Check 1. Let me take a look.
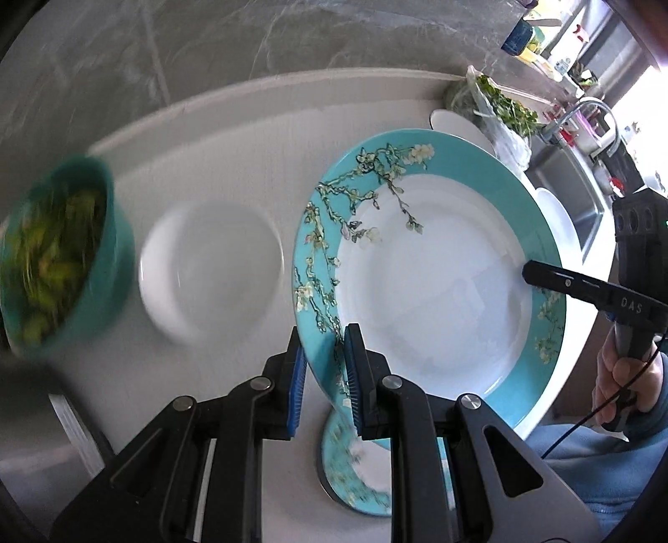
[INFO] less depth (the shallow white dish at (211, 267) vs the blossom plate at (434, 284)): blossom plate
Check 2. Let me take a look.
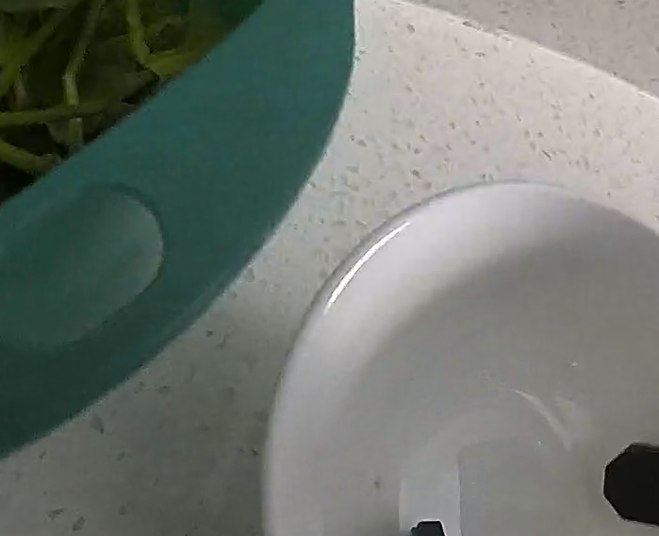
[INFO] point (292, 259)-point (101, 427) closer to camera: point (101, 427)
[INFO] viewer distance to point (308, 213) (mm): 182
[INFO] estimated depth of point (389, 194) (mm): 195
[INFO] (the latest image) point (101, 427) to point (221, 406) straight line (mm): 32
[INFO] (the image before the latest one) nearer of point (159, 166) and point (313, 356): point (313, 356)
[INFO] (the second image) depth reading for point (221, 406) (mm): 146
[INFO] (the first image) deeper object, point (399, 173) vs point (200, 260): point (200, 260)
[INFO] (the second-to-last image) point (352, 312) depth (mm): 133
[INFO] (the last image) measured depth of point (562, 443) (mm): 138
